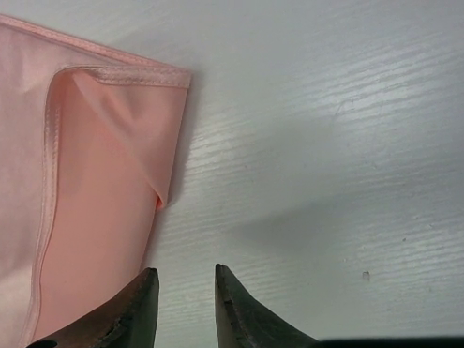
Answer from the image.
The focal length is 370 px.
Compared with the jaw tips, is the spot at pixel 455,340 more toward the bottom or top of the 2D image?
bottom
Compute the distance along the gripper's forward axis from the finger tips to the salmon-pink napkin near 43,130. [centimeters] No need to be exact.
10 cm
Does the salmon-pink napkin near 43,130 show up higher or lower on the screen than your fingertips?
higher
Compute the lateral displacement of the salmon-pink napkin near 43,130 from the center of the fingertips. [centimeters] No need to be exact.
9 cm to the left
